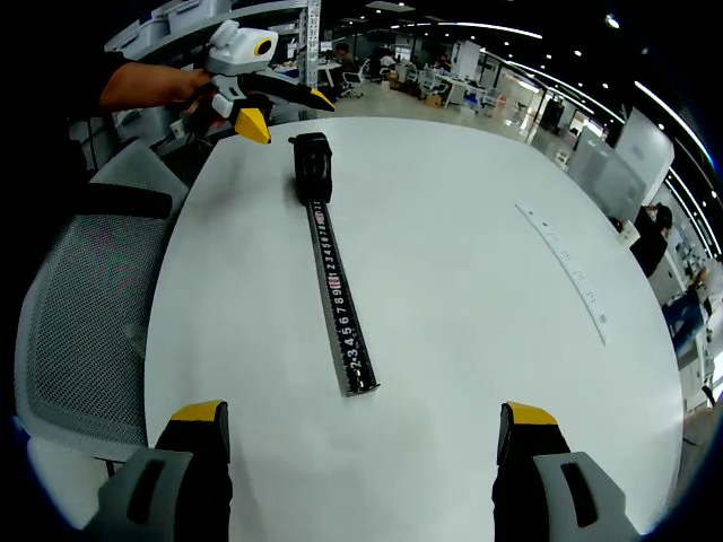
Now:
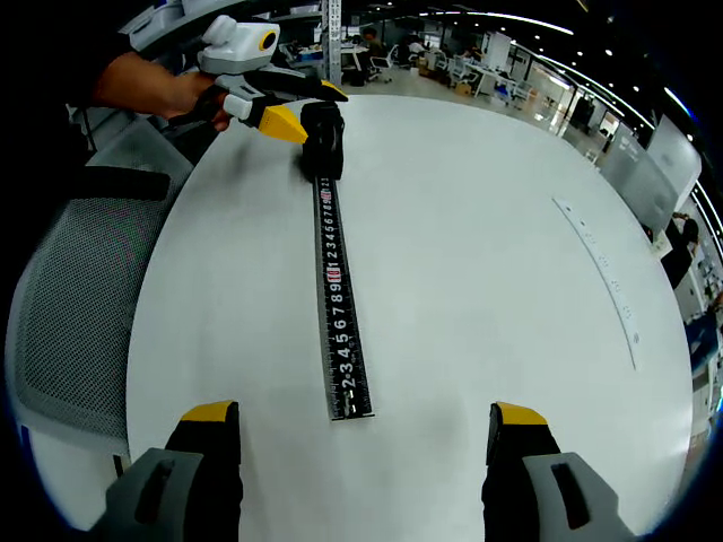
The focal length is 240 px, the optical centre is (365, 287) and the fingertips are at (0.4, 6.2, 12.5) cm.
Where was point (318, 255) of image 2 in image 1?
[319, 270]
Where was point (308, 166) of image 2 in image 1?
[302, 192]
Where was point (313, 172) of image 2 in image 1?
[306, 197]
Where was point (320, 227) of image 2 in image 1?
[318, 244]
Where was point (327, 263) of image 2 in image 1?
[328, 274]
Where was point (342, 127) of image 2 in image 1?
[330, 155]
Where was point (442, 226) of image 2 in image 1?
[420, 238]
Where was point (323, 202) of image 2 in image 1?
[318, 223]
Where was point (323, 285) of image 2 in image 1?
[327, 292]
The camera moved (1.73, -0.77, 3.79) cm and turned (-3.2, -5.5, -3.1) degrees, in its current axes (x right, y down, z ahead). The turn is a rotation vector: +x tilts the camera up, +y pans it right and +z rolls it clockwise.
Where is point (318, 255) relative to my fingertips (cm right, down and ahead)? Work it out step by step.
Match in image 1: (319, 270)
Lens distortion: small
Corrected for the turn = (319, 270) rotated by (3.2, 5.5, 3.1) degrees = (344, 255)
Disparity in x = 344 − 318 = 26 px
Pixels from centre = 344 − 365 = -21 px
Depth = (focal length × move right − pixels from centre × move ahead) ÷ disparity = (240 × 1.73 − (-21) × 3.79) ÷ 26 = (415.2 − (-79.59)) ÷ 26 = 494.79 ÷ 26 = 19.0 cm
Right of the camera = (x − centre x) × depth ÷ focal length = (318 − 365) × 19.0 ÷ 240 = -3.7 cm
Down from the camera = (y − centre y) × depth ÷ focal length = (255 − 287) × 19.0 ÷ 240 = -2.5 cm
Offset = (right, down, depth) − fingertips = (-3.7, -2.5, 19.0) − (0.4, 6.2, 12.5) = (-4.1, -8.7, 6.5) cm
Between the fingers? no
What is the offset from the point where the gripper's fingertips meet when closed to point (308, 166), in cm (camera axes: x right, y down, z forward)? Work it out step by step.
Match in image 1: (302, 192)
Lens distortion: large, but it mostly cancels out here
Corrected for the turn = (302, 192) rotated by (3.2, 5.5, 3.1) degrees = (330, 175)
Disparity in x = 330 − 308 = 22 px
Pixels from centre = 330 − 365 = -35 px
Depth = (focal length × move right − pixels from centre × move ahead) ÷ disparity = (240 × 1.73 − (-35) × 3.79) ÷ 22 = (415.2 − (-132.65)) ÷ 22 = 547.85 ÷ 22 = 24.9 cm
Right of the camera ≈ -6.6 cm
Down from the camera ≈ -14.2 cm
Offset = (right, down, depth) − fingertips = (-6.6, -14.2, 24.9) − (0.4, 6.2, 12.5) = (-7.0, -20.4, 12.4) cm
Between the fingers? no
